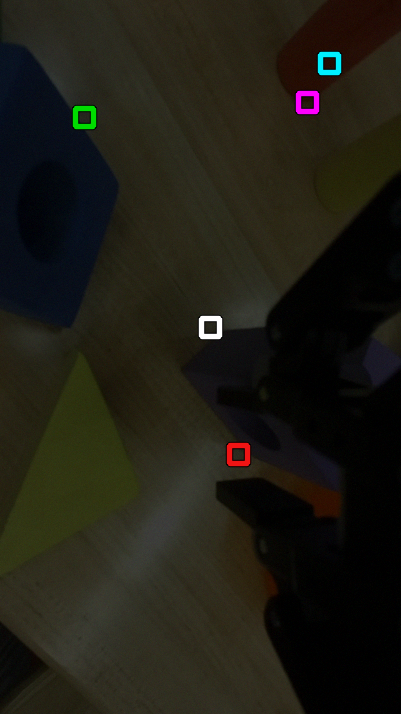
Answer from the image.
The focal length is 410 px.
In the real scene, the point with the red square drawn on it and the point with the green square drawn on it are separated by twenty-six centimetres, point to point.
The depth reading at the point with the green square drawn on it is twenty-seven centimetres.
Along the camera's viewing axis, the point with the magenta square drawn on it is thirty-five centimetres out.
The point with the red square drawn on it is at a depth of thirty-two centimetres.
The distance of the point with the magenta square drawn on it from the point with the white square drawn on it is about twenty-two centimetres.
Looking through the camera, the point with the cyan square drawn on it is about thirty-one centimetres away.
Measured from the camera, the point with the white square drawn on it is thirty-one centimetres away.
